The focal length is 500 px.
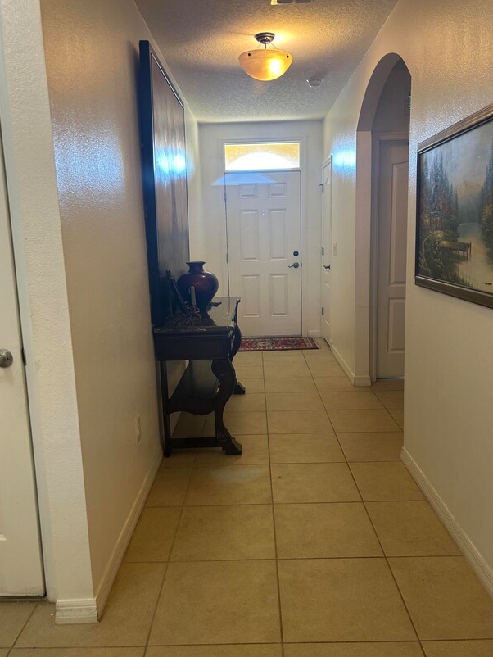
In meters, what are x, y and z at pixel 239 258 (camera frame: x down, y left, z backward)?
(-0.84, 0.08, -5.99)

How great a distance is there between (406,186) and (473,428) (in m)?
2.76

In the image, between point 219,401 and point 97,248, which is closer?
point 97,248

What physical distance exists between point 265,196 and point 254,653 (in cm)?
499

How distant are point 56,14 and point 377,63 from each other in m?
2.25

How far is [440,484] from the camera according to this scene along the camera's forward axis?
229 cm

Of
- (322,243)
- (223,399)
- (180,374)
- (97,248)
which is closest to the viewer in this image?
(97,248)

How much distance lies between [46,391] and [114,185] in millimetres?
941

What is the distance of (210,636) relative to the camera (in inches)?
65.5

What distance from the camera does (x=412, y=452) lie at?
8.90ft

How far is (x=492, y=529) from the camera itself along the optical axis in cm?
179

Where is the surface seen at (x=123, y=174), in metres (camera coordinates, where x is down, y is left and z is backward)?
(-0.70, 0.56, -2.27)

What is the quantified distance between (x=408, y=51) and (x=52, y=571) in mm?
2869

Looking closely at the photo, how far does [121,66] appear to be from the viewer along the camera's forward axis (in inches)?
91.6

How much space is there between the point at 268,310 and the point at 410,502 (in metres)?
3.86

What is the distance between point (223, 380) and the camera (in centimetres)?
294

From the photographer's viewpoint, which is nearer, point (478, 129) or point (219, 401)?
point (478, 129)

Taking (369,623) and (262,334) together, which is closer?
(369,623)

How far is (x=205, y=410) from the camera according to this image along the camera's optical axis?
303cm

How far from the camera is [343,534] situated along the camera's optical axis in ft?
7.19

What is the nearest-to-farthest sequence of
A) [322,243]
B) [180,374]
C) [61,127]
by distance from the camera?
1. [61,127]
2. [180,374]
3. [322,243]

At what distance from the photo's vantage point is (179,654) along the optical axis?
1.59 metres

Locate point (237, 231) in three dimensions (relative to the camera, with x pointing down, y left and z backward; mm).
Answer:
(-1152, 111, -5941)
